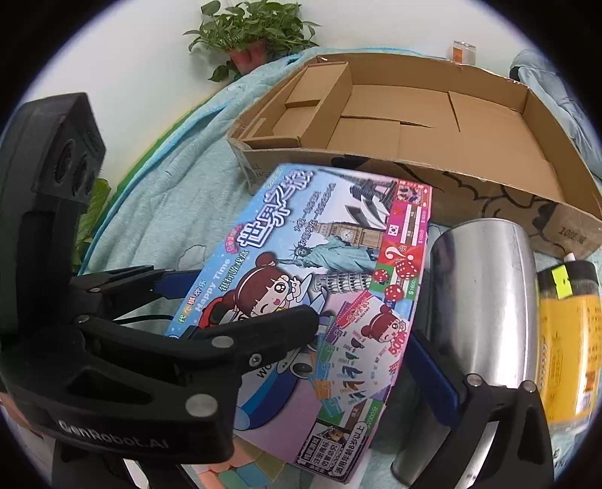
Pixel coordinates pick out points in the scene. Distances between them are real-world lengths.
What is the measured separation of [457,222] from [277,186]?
16.0cm

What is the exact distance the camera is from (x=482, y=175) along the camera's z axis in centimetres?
19.6

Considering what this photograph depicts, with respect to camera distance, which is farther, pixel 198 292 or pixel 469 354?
pixel 198 292

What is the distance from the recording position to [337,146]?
0.878ft

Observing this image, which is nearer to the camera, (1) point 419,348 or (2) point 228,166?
(1) point 419,348

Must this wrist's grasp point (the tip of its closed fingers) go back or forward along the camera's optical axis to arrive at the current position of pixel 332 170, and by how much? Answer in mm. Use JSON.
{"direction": "forward", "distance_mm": 40}

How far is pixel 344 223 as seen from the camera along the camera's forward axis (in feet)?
0.463

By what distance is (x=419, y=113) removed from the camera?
27.5 cm

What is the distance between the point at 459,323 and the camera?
0.093 meters

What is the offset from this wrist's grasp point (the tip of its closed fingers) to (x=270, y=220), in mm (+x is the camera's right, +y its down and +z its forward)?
(-23, -63, 25)

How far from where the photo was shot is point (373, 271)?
12.1 cm

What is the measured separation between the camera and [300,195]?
0.531ft

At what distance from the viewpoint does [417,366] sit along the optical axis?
0.090 m

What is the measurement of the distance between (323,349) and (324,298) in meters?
0.027

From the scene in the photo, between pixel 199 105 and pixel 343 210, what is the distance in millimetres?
831

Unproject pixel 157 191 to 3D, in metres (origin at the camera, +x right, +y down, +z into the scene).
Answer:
(-0.252, -0.118, 0.330)

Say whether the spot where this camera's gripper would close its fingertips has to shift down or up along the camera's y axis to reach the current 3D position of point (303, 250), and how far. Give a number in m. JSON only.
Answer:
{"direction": "up", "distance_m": 0.042}

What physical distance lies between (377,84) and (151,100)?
68.8 centimetres

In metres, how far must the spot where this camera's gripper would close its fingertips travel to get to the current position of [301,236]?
0.052

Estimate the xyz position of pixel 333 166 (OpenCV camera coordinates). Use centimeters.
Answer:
(2.5, -7.7, 17.9)

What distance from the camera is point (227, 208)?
27.0 cm

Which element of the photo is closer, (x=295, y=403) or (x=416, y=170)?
(x=295, y=403)

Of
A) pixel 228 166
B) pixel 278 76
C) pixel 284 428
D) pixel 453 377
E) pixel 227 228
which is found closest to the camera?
pixel 453 377

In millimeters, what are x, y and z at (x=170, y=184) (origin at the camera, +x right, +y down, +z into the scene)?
(-229, -130, 339)

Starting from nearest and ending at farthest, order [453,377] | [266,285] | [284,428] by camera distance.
[453,377] → [284,428] → [266,285]

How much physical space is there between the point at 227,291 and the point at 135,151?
2.414 feet
